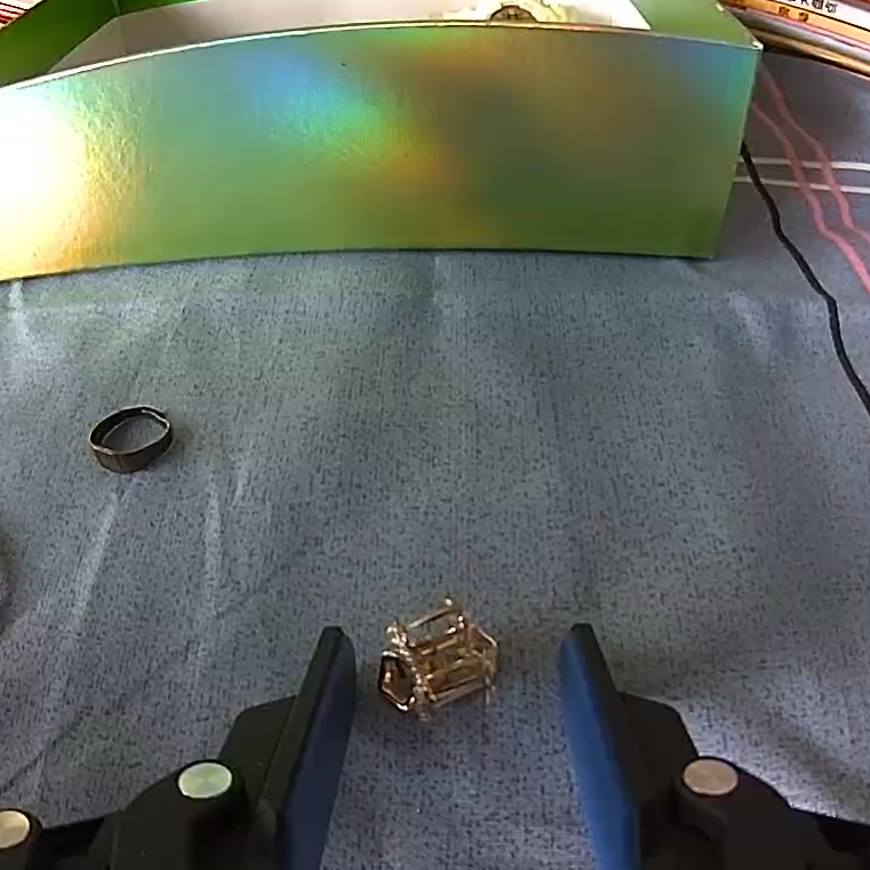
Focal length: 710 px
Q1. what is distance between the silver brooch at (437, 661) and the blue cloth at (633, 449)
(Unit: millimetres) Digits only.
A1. 71

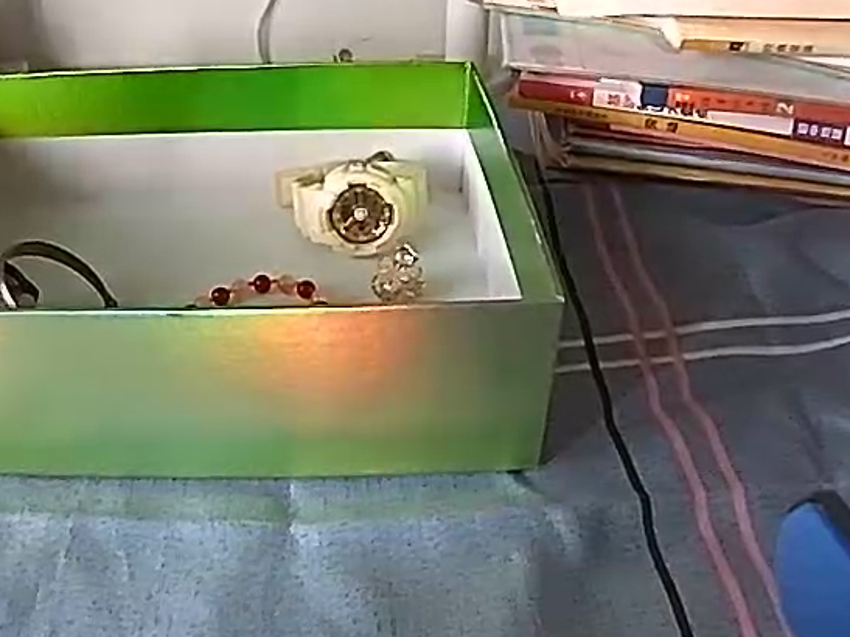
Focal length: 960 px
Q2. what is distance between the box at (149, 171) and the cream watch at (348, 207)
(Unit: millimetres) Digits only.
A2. 111

